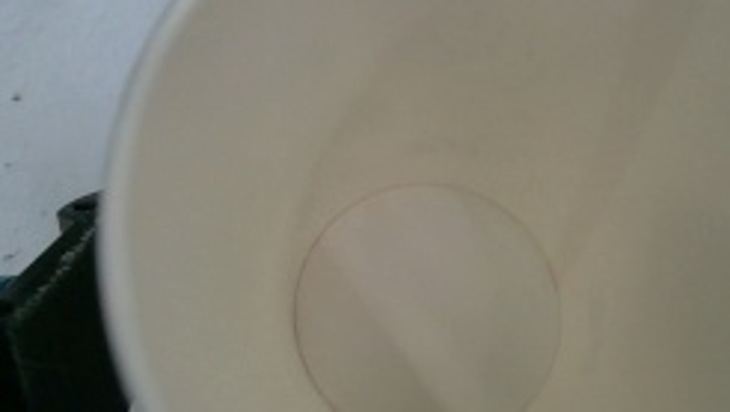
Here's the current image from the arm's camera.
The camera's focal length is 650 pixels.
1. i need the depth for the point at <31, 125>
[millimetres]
141 millimetres
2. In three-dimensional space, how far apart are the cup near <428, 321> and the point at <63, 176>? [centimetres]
8.4 centimetres
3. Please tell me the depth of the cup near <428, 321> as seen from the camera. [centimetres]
11.4 centimetres
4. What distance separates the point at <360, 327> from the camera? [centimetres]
11.2 centimetres
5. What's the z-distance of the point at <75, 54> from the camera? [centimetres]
14.6 centimetres
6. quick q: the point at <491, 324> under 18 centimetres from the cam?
yes
